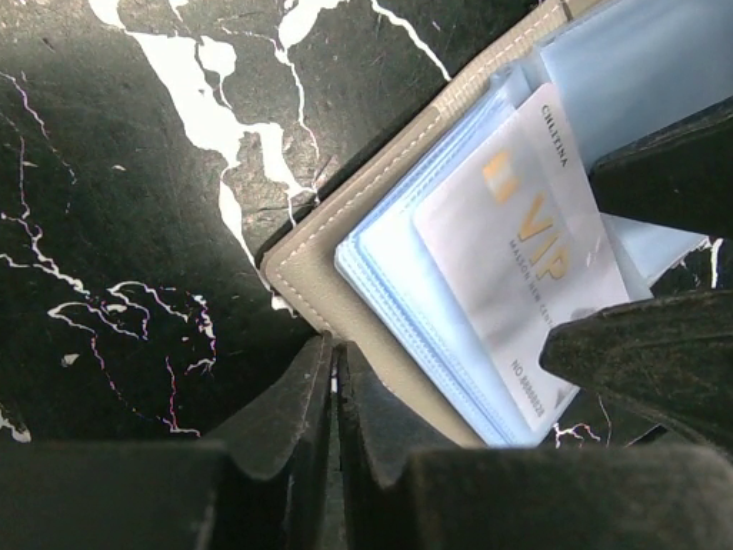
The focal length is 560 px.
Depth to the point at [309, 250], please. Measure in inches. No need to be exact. 5 inches.
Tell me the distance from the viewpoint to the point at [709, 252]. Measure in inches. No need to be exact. 8 inches.
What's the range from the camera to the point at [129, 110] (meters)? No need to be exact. 0.11 meters.
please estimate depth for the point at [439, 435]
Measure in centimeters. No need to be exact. 8 centimeters.
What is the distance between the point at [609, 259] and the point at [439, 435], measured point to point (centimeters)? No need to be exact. 11 centimeters.
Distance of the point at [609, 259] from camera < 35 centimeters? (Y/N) Y.
